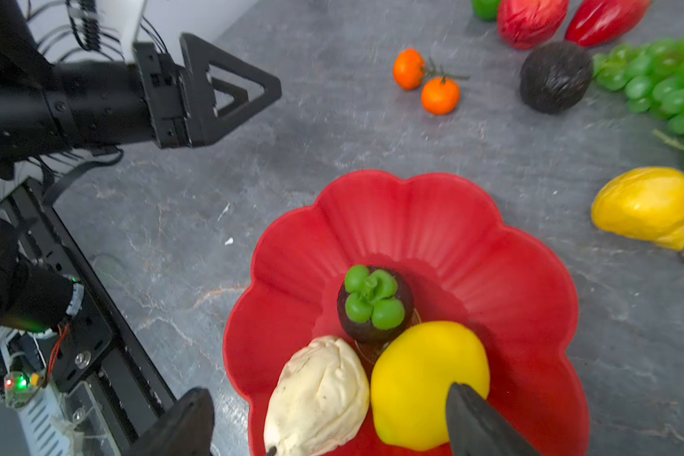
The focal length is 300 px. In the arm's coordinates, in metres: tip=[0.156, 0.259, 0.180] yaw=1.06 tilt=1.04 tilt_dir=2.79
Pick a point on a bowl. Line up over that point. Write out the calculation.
Bowl: at (420, 221)
Where the gripper would land: (377, 413)
Gap right in the image ~ 0.050 m
Gap up in the image ~ 0.145 m
Image right, in the arm's axes = (cos(yaw), sin(yaw)) = (cos(1.06), sin(1.06)) = (0.489, 0.872)
Image up, in the arm's axes = (-sin(yaw), cos(yaw)) = (-0.872, 0.489)
Move = gap right * image right + gap up * image up = 0.050 * (0.489, 0.872) + 0.145 * (-0.872, 0.489) = (-0.102, 0.115) m
Goal = tip + move = (0.156, 0.259) + (-0.102, 0.115) = (0.054, 0.374) m
Distance to move = sqrt((-0.102)**2 + 0.115**2) = 0.154 m
Already lined up (within 0.02 m)? 0.154 >= 0.02, so no
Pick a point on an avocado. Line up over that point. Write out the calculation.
Avocado: at (555, 77)
Where the gripper would land: (377, 413)
Gap right in the image ~ 0.195 m
Gap up in the image ~ 0.257 m
Image right, in the arm's axes = (cos(yaw), sin(yaw)) = (cos(1.06), sin(1.06)) = (0.489, 0.872)
Image up, in the arm's axes = (-sin(yaw), cos(yaw)) = (-0.872, 0.489)
Move = gap right * image right + gap up * image up = 0.195 * (0.489, 0.872) + 0.257 * (-0.872, 0.489) = (-0.129, 0.296) m
Goal = tip + move = (0.156, 0.259) + (-0.129, 0.296) = (0.027, 0.555) m
Distance to move = sqrt((-0.129)**2 + 0.296**2) = 0.323 m
Already lined up (within 0.02 m)? 0.323 >= 0.02, so no
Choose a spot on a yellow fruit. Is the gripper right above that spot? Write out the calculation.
Yellow fruit: at (425, 381)
Where the gripper would land: (377, 413)
Gap right in the image ~ 0.032 m
Gap up in the image ~ 0.016 m
Image right, in the arm's axes = (cos(yaw), sin(yaw)) = (cos(1.06), sin(1.06)) = (0.489, 0.872)
Image up, in the arm's axes = (-sin(yaw), cos(yaw)) = (-0.872, 0.489)
Move = gap right * image right + gap up * image up = 0.032 * (0.489, 0.872) + 0.016 * (-0.872, 0.489) = (0.002, 0.036) m
Goal = tip + move = (0.156, 0.259) + (0.002, 0.036) = (0.158, 0.295) m
Distance to move = sqrt(0.002**2 + 0.036**2) = 0.036 m
Lined up (within 0.02 m)? 0.036 >= 0.02, so no
